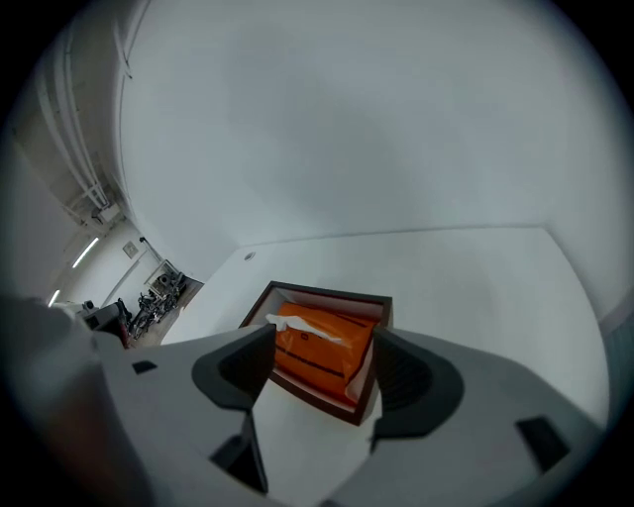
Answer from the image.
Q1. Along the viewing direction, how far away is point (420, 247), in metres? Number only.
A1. 0.336

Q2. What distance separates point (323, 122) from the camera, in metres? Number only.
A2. 0.274

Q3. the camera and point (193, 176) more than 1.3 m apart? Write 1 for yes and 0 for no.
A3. 0

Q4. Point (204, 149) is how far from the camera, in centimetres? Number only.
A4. 41.5

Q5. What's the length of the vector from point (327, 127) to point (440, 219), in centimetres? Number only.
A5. 36.8

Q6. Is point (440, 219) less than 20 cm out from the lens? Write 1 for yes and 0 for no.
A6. 0

